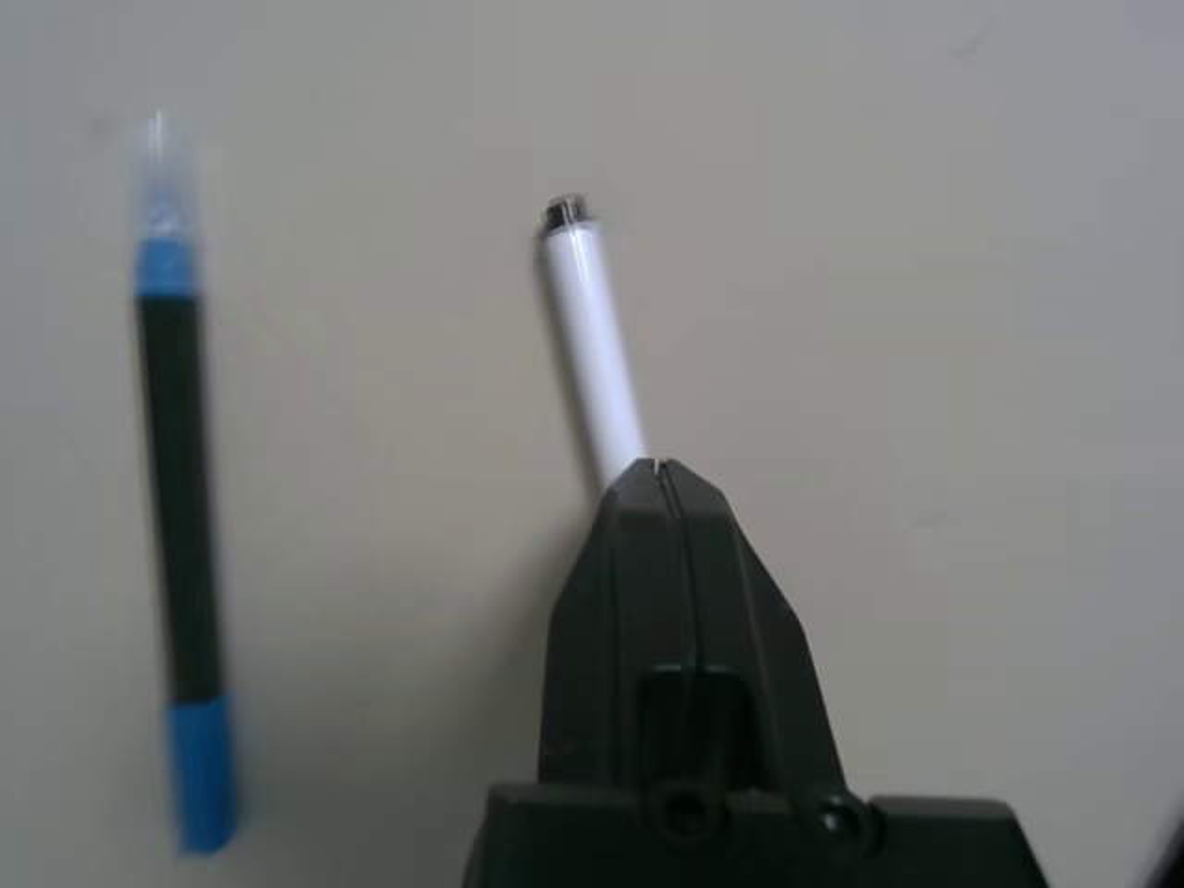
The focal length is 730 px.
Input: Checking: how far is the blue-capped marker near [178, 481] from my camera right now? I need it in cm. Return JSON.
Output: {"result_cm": 16.7}
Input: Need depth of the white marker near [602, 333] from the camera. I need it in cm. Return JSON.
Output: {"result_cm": 14.4}
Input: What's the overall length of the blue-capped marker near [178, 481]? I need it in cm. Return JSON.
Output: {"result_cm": 17.0}
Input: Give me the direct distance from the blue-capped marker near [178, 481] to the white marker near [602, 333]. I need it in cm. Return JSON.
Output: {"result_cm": 10.4}
